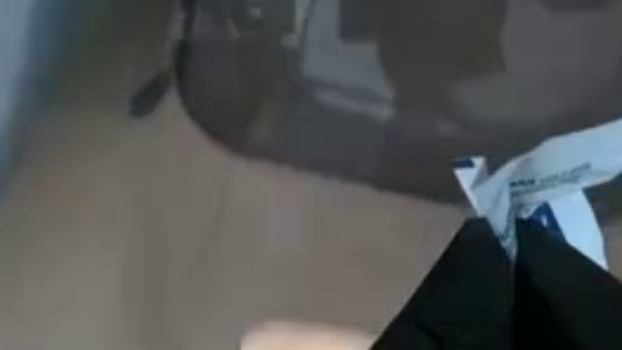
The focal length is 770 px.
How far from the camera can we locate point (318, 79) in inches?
7.08

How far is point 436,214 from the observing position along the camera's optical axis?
0.193 metres

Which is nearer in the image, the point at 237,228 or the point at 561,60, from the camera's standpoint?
the point at 561,60

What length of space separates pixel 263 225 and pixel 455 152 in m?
0.052

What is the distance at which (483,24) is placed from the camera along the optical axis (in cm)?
17.0

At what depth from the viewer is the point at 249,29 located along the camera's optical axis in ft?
0.576

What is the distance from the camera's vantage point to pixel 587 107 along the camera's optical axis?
0.176 m

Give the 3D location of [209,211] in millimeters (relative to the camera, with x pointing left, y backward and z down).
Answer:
(24, -199, 9)

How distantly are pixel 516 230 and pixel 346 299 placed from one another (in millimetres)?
114

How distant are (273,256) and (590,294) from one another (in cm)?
13.2

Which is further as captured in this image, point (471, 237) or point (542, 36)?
point (542, 36)

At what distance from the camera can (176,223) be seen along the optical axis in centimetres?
19.9

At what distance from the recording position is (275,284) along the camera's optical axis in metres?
0.207

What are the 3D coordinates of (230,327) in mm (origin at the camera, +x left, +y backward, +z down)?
(21, -215, 40)

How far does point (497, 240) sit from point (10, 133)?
7.5cm

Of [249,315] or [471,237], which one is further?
[249,315]

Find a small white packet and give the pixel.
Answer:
[556,171]

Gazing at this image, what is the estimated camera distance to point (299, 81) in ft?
0.591
